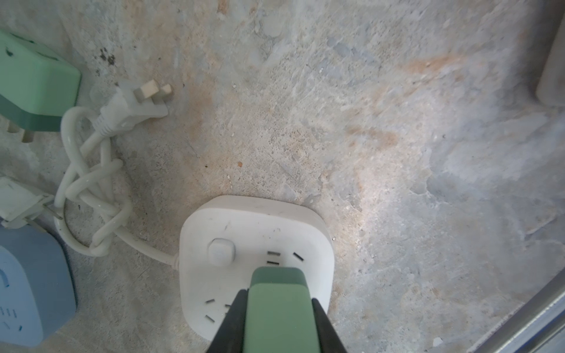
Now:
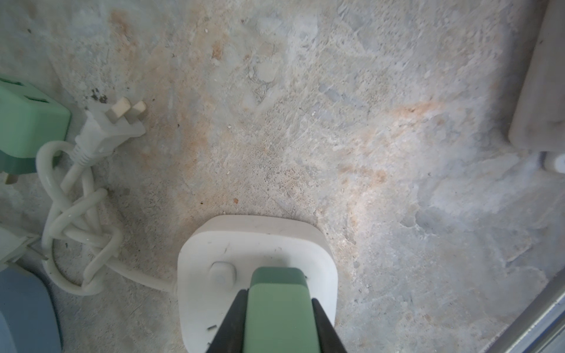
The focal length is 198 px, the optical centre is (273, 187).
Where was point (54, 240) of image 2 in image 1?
[67, 200]
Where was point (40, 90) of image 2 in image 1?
[52, 50]
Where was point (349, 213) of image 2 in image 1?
[356, 178]
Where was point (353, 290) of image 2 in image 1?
[358, 260]
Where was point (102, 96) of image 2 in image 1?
[110, 56]
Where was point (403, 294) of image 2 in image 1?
[410, 265]
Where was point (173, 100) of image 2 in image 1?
[179, 59]
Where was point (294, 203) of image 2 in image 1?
[298, 167]
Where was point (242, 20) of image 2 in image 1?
out of view
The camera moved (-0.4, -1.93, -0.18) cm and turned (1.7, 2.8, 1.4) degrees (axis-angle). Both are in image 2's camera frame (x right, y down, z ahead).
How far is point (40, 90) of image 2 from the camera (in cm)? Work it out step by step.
Same point in image 1: (52, 50)
Lens distortion: small, but non-square pixels can throw off triangulation
Estimated depth ≈ 13.4 cm
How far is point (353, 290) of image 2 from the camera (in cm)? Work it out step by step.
Same point in image 1: (358, 260)
Lens distortion: small, but non-square pixels can throw off triangulation
Estimated depth ≈ 14.6 cm
